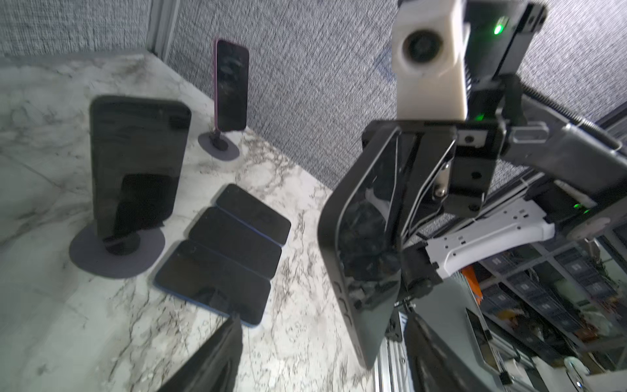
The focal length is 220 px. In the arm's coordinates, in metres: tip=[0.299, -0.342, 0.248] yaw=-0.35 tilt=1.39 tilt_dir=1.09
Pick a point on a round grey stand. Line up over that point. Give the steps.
Round grey stand: at (120, 266)
Going straight down, the gripper lands at: (320, 327)
Gap right in the image ≈ -0.124 m
Gap up in the image ≈ 0.117 m
Image right, in the arm's axes = (cos(yaw), sin(yaw)) = (cos(-0.35), sin(-0.35)) = (0.939, -0.343)
Image up, in the arm's axes = (-sin(yaw), cos(yaw)) = (0.343, 0.939)
Move = gap right · image right + gap up · image up = -0.124 · (0.939, -0.343) + 0.117 · (0.343, 0.939) = (-0.076, 0.152) m
Target = tip + move = (0.299, -0.342) + (-0.076, 0.152) = (0.223, -0.190) m
Length of the move = √((-0.076)² + 0.152²) = 0.170 m
Lined up before moving (within 0.02 m)? 0.170 ≥ 0.02, so no
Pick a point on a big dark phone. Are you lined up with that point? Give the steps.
Big dark phone: at (218, 232)
Going straight down, the gripper lands at: (320, 327)
Gap right in the image ≈ -0.040 m
Gap up in the image ≈ 0.204 m
Image right, in the arm's axes = (cos(yaw), sin(yaw)) = (cos(-0.35), sin(-0.35)) = (0.939, -0.343)
Image up, in the arm's axes = (-sin(yaw), cos(yaw)) = (0.343, 0.939)
Move = gap right · image right + gap up · image up = -0.040 · (0.939, -0.343) + 0.204 · (0.343, 0.939) = (0.032, 0.205) m
Target = tip + move = (0.299, -0.342) + (0.032, 0.205) = (0.331, -0.137) m
Length of the move = √(0.032² + 0.205²) = 0.207 m
Lined up (within 0.02 m)? 0.207 ≥ 0.02, so no
